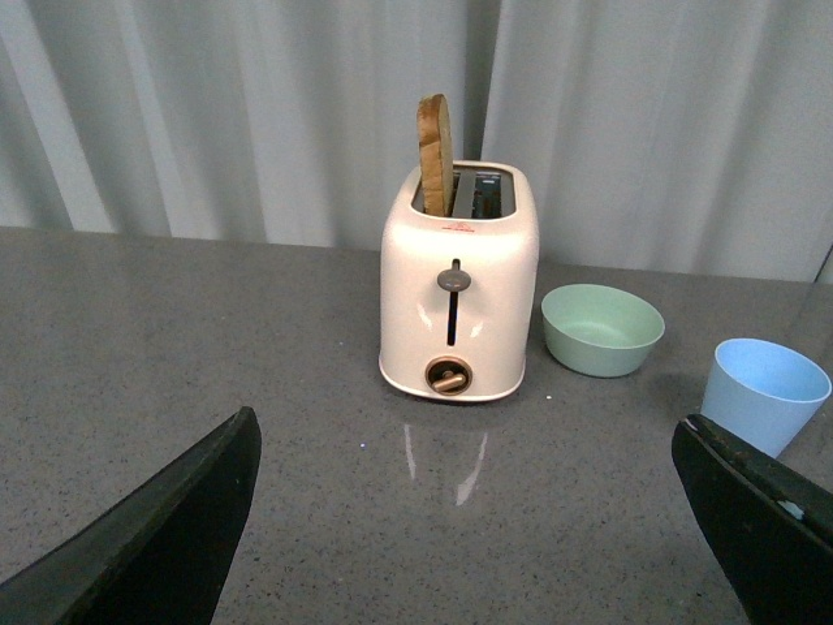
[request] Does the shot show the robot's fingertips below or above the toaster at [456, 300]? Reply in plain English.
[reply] The robot's fingertips appear below the toaster at [456, 300] in the shot.
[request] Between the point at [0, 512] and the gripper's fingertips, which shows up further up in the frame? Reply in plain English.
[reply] The gripper's fingertips are further up in the frame.
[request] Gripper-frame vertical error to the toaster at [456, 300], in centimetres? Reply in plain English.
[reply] In the end effector's frame, the vertical correction needed to align with the toaster at [456, 300] is 11.2 centimetres down.
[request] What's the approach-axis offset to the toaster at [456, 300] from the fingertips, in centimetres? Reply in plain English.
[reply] To be level with the toaster at [456, 300], the gripper must still advance 26.5 centimetres.
